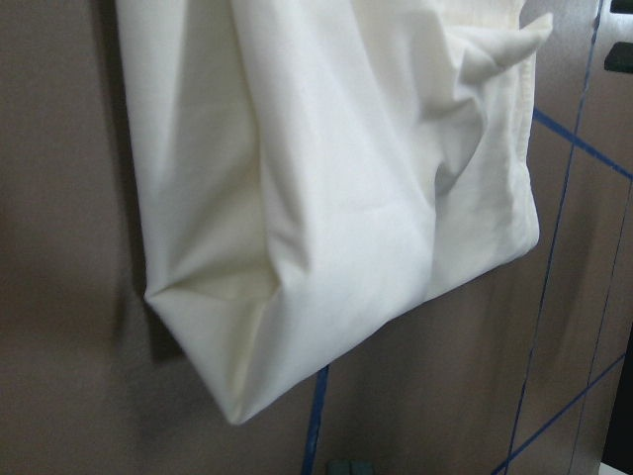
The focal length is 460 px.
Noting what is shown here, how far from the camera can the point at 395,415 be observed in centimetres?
32.3

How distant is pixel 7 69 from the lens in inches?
4.39

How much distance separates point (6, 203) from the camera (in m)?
0.117

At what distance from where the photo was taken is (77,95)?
0.123m
